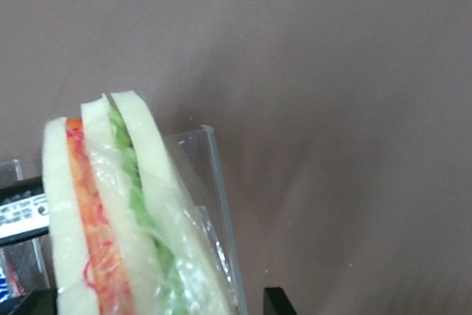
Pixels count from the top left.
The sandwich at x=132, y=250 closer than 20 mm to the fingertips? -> No
